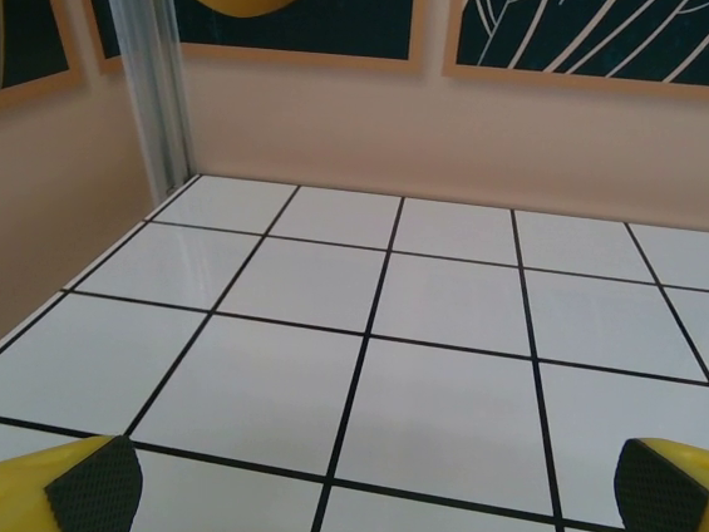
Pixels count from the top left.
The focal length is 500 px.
- How far is the spot at pixel (213, 459) from me, looking through this camera in centimetres? Use a full sentence.
- Relative to the camera, the spot at pixel (213, 459) sits at a depth of 22.7 cm.
- Please tell me the depth of the spot at pixel (325, 55) as seen from the camera. Measure in centimetres. Use a full sentence.
- The estimated depth of the spot at pixel (325, 55) from the camera is 44.9 cm.
- Along the viewing direction, how far away is the spot at pixel (89, 491) in centimetres? Use a full sentence.
- Along the camera's viewing axis, the spot at pixel (89, 491) is 8.1 cm out.
- the depth at the spot at pixel (409, 39) in centimetres? Use a full sentence.
- The spot at pixel (409, 39) has a depth from the camera of 42.8 cm.
- Straight-line distance, the spot at pixel (325, 55) to the spot at pixel (457, 77) in centimetres? Use a full sentence.
- The segment joining the spot at pixel (325, 55) and the spot at pixel (457, 77) has a length of 11.9 cm.
